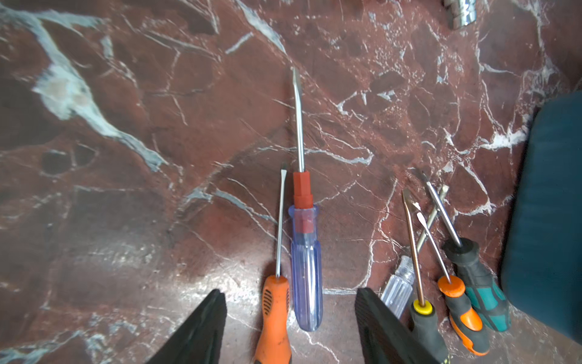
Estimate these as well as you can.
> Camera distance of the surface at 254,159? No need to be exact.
137 millimeters
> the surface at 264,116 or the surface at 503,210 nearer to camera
The surface at 264,116
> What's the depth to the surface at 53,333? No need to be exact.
110 millimeters
